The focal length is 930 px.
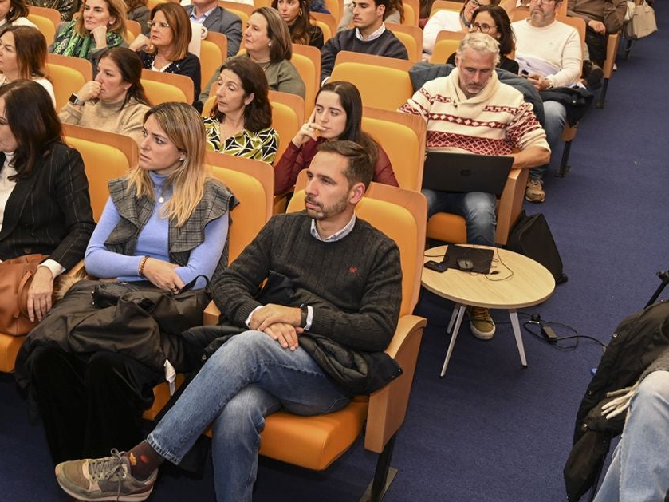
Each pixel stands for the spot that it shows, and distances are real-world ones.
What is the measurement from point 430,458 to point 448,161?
1.24 metres

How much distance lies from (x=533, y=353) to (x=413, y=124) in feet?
3.42

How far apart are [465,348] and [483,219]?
1.74 feet

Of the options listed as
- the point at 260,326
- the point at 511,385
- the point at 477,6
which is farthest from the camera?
the point at 477,6

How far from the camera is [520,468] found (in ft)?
10.4

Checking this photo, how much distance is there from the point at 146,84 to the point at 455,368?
6.01 feet

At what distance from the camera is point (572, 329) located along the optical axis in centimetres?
399

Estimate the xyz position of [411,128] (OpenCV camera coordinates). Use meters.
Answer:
(0.30, -0.49, 3.69)

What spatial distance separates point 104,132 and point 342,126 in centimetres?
88

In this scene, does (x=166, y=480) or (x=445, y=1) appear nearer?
(x=166, y=480)

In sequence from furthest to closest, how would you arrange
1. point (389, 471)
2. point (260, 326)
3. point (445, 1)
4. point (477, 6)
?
point (445, 1) → point (477, 6) → point (389, 471) → point (260, 326)

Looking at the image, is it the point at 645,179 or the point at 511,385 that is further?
the point at 645,179

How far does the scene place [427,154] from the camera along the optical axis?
3847 mm

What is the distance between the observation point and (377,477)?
2938 millimetres

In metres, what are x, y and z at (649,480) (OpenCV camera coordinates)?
(0.76, 0.55, 2.36)

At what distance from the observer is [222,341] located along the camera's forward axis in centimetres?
268

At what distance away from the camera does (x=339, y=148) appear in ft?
8.80

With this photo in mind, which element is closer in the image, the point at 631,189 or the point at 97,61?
the point at 97,61

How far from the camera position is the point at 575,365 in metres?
3.76

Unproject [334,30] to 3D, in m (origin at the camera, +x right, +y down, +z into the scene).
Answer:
(0.00, -1.38, 5.73)

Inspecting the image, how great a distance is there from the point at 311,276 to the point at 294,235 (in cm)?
14

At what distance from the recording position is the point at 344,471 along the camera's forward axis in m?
3.11

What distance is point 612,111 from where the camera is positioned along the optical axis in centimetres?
702
